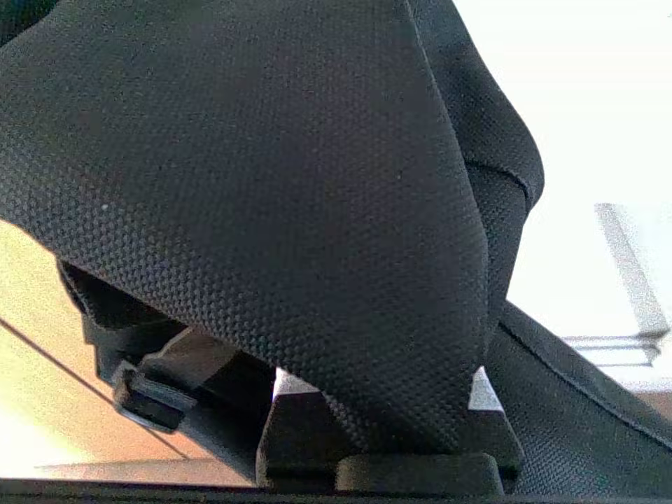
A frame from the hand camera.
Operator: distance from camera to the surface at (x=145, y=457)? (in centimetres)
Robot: 75.8 centimetres from the camera.
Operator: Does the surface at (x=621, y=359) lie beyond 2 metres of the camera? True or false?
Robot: False.
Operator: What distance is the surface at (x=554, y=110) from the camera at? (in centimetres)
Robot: It's 69.3 centimetres away.
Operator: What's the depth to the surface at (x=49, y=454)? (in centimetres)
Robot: Depth: 73.8 centimetres.
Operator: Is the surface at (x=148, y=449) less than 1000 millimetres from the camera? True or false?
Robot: True.
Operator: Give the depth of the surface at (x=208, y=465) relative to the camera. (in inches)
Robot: Estimated at 32.0 inches.
